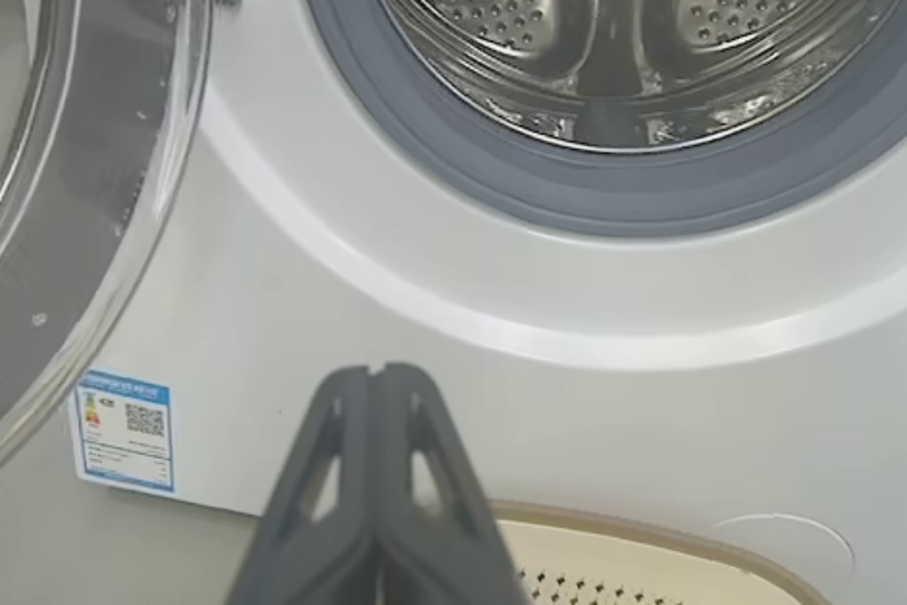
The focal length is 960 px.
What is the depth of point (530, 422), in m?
0.55
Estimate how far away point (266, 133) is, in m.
0.48
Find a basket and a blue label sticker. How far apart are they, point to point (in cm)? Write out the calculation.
Basket: at (647, 598), depth ≈ 54.9 cm
Blue label sticker: at (126, 405), depth ≈ 57.9 cm
Gap in the image plane ≈ 32.6 cm
Depth gap = 57.9 - 54.9 = 3.0 cm
Distance = √(gap in the image plane² + depth gap²) = √(32.6² + 3.0²) = 32.7 cm
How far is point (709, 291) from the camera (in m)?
0.50
